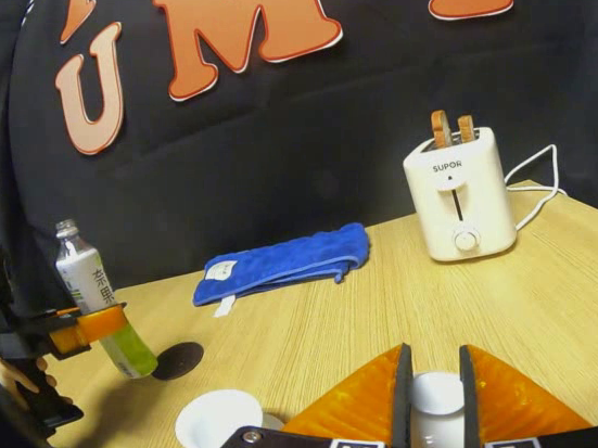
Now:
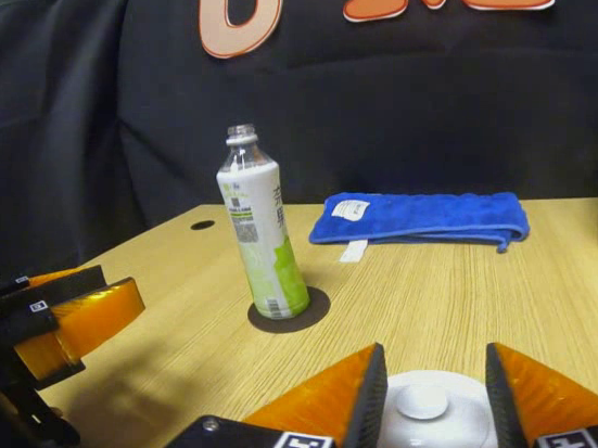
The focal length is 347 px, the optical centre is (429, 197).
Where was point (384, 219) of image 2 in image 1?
[243, 274]
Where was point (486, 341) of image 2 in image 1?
[307, 365]
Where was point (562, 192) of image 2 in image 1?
[405, 208]
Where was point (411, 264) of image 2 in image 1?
[266, 308]
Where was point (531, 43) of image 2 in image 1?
[335, 80]
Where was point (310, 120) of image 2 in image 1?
[172, 196]
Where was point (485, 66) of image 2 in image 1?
[296, 113]
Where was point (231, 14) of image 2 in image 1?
[88, 110]
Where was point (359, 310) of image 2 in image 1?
[220, 356]
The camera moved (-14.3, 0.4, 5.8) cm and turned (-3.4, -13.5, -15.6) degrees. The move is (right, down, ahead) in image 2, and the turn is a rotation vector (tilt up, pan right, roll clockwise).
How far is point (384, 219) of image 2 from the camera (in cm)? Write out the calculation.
Same point in image 1: (243, 274)
Lens distortion: too large to triangulate
Depth by eye ≈ 55.4 cm
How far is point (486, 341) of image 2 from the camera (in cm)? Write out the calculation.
Same point in image 1: (307, 365)
Lens distortion: too large to triangulate
Depth by eye ≈ 27.3 cm
